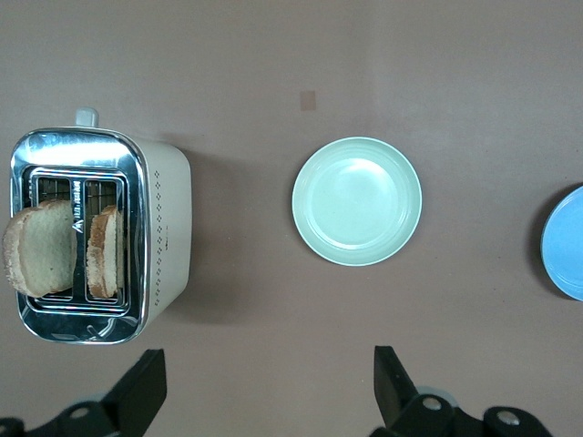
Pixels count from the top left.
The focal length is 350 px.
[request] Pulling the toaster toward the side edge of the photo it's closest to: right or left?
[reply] left
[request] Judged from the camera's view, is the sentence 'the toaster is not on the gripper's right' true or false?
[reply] true
